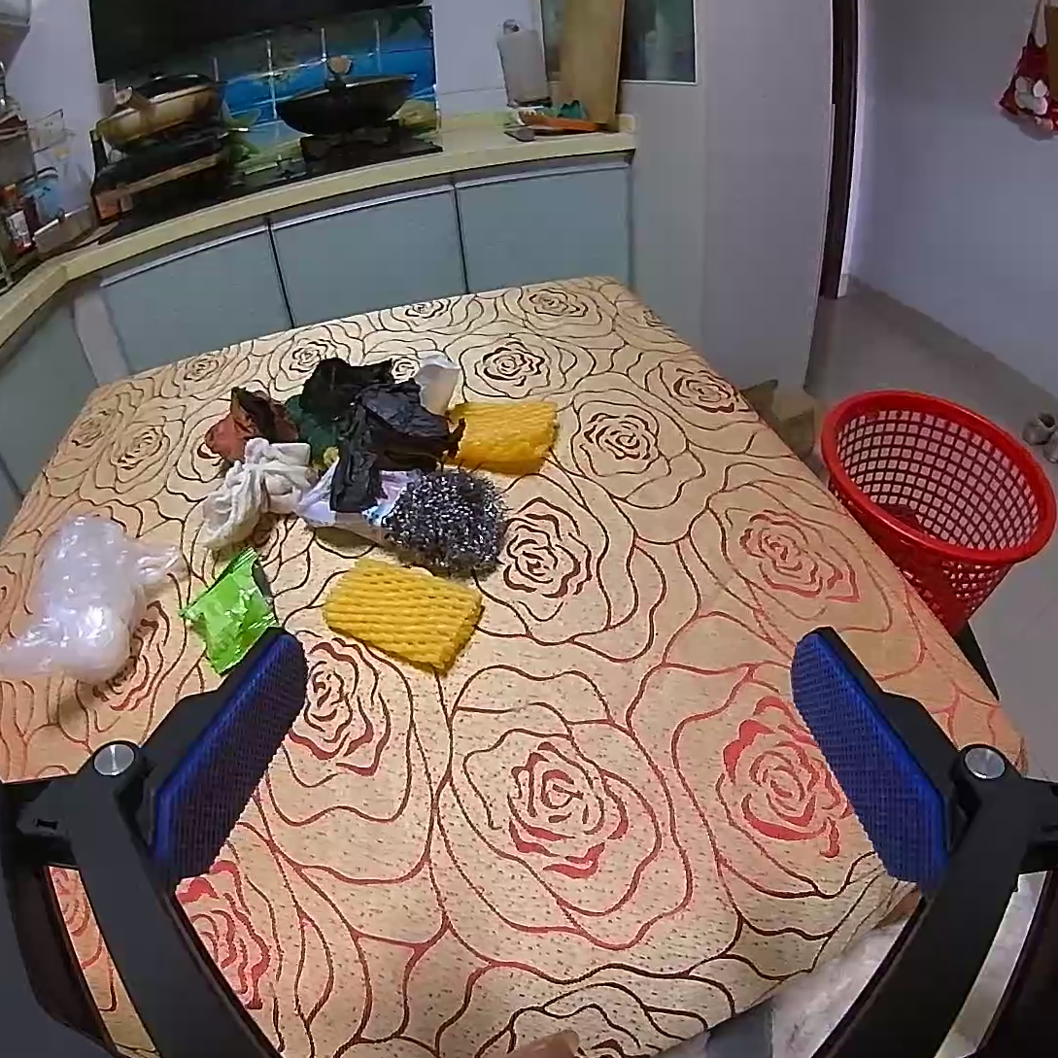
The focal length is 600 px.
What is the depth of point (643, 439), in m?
0.422
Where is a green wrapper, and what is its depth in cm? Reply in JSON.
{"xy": [231, 620], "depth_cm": 28.4}
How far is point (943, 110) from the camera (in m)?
1.504
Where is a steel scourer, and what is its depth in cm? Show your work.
Position in the image: (445, 523)
Endpoints: (391, 501), (506, 539)
Apparent span = √((506 - 391)² + (539 - 501)²) = 121 px
Real span ≈ 6.9 cm
Depth = focal length × real span / apparent span = 600 × 6.9 / 121 = 34.2 cm
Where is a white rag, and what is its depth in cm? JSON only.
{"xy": [257, 491], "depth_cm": 34.7}
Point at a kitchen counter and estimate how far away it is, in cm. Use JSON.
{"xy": [350, 183], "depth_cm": 98.1}
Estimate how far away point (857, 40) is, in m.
1.646
